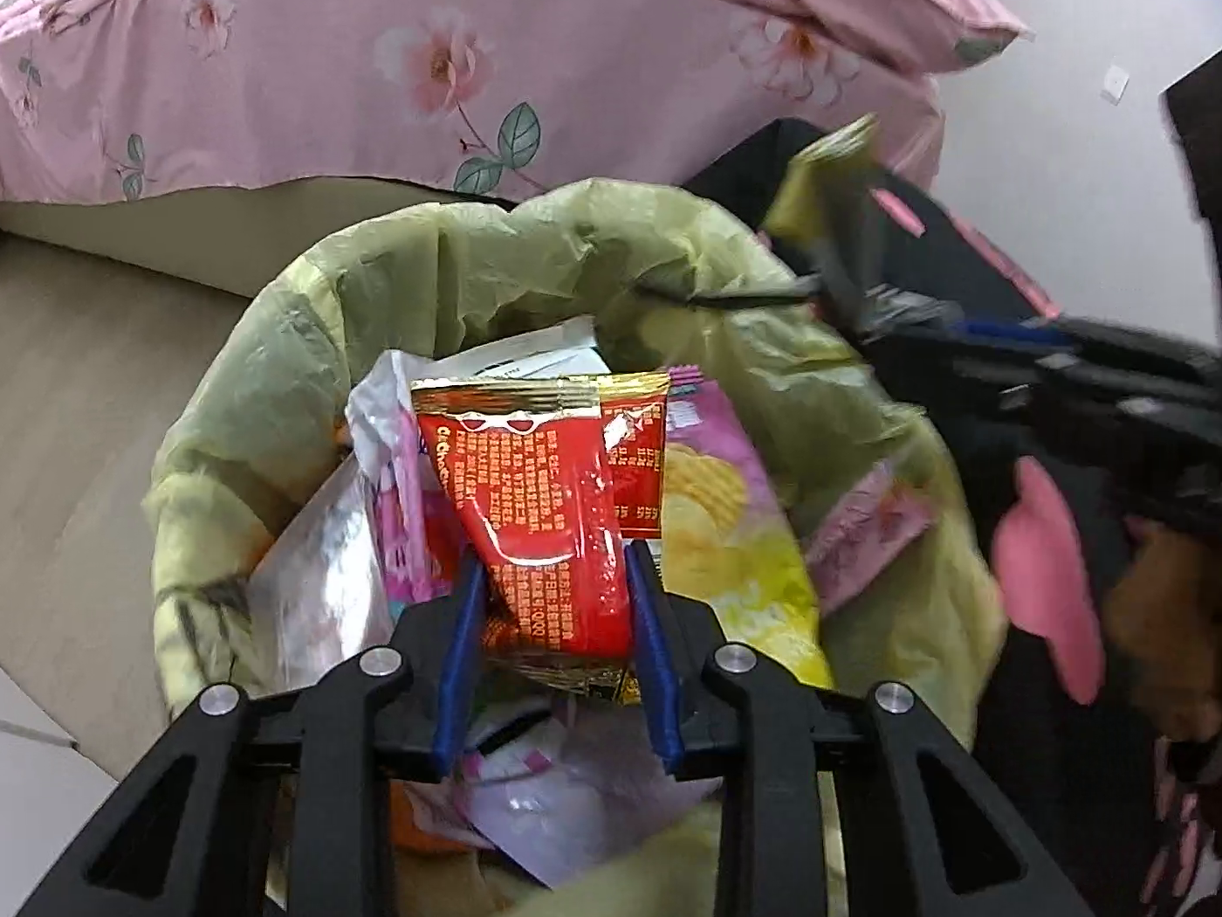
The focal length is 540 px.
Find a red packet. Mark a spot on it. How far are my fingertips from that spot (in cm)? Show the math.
Where the fingertips would meet: pixel (550, 573), depth ≈ 13.1 cm
Red packet: pixel (515, 448), depth ≈ 12.3 cm
Forward = object depth − fingertip depth = 12.3 − 13.1 = -0.8 cm
Right of the fingertips ≈ -0.8 cm
Down from the fingertips ≈ -3.1 cm
Straight-line distance = √(forward² + right² + down²) = √((-0.8)² + (-0.8)² + (-3.1)²) = 3.3 cm
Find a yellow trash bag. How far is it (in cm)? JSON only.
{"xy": [462, 275], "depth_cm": 16.0}
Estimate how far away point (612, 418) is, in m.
0.132
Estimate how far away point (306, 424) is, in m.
0.123
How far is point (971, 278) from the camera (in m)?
0.236
